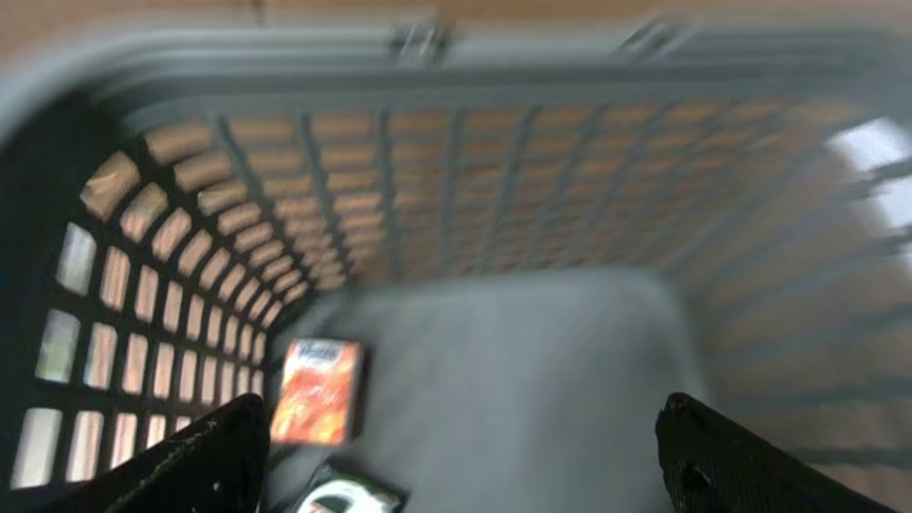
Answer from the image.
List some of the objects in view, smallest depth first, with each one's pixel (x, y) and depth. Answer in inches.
gray plastic basket: [178, 207], 8.9 in
orange box: [319, 376], 13.5 in

